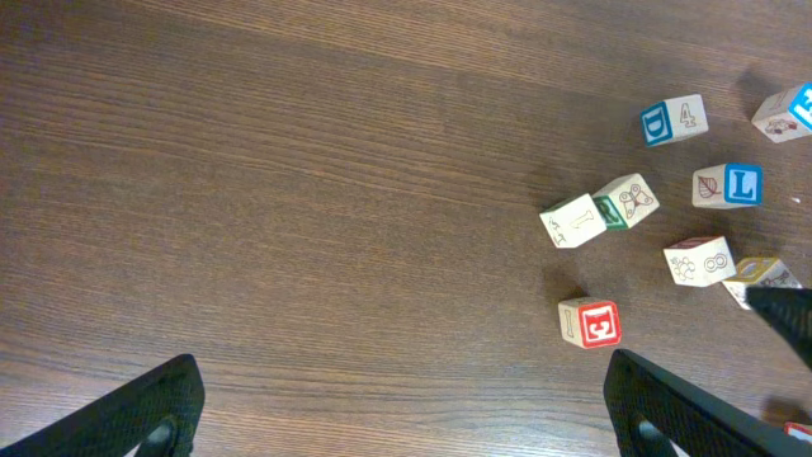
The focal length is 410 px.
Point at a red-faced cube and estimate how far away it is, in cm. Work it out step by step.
Pixel: (588, 315)
Endpoints: (561, 327), (618, 318)
Apparent span = sqrt((618 - 561)^2 + (327 - 318)^2) = 58 px
True span: about 4.1 cm
Depth = focal length * true span / apparent span = 410 * 4.1 / 58 = 29.0 cm
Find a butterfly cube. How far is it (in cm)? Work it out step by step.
Pixel: (673, 119)
Endpoints: (668, 99), (678, 140)
Apparent span = sqrt((678 - 668)^2 + (140 - 99)^2) = 42 px
True span: about 3.2 cm
Depth = focal length * true span / apparent span = 410 * 3.2 / 42 = 31.2 cm
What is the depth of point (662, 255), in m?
0.336
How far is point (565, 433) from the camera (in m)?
0.320
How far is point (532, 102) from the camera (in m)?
0.331
